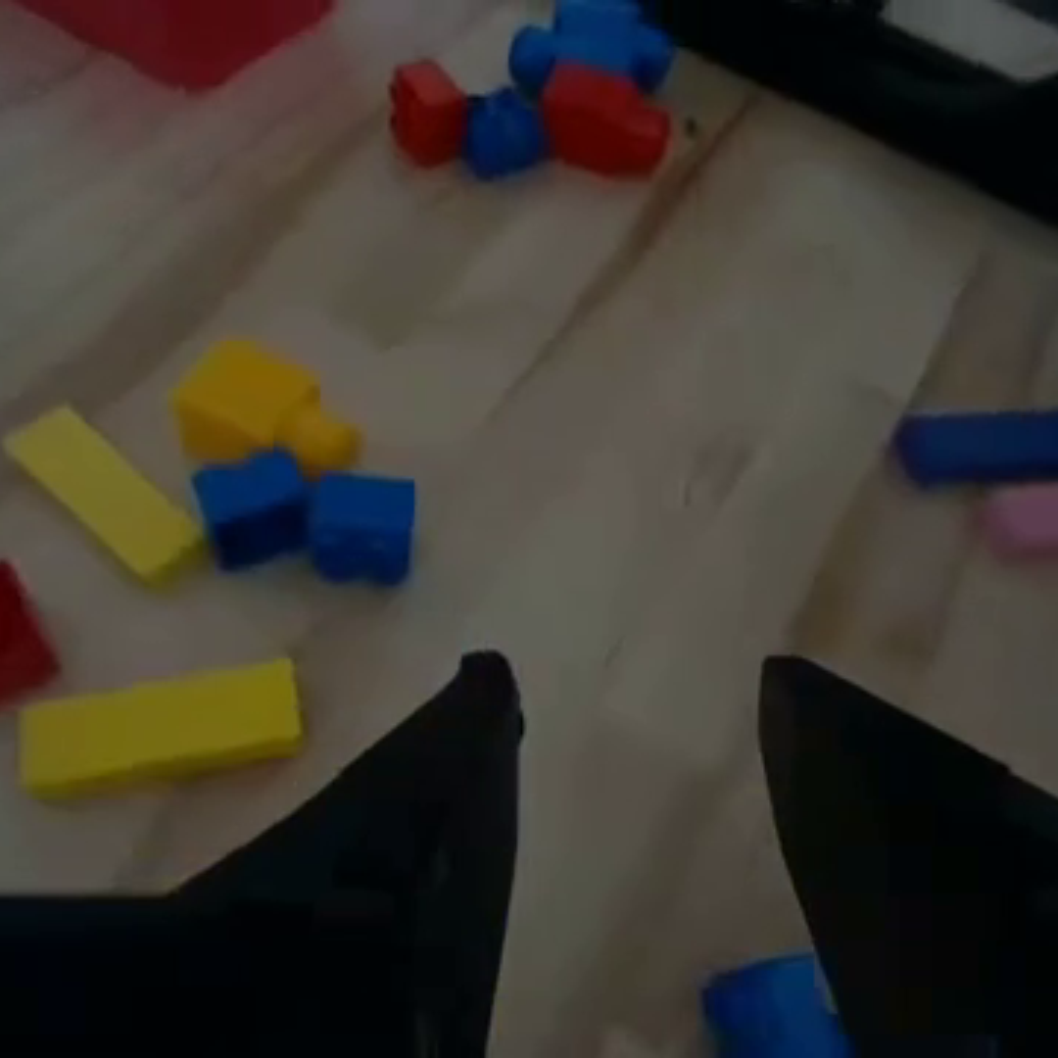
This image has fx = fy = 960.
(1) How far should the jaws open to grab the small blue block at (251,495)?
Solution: Approximately 3.0 centimetres.
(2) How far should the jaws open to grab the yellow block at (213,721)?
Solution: Approximately 2.6 centimetres.
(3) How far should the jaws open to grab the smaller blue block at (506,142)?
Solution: Approximately 3.5 centimetres.
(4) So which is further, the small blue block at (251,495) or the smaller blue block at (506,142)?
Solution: The smaller blue block.
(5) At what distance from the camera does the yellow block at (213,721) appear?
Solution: Approximately 27.1 centimetres.
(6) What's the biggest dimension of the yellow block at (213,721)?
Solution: Approximately 7.5 centimetres.
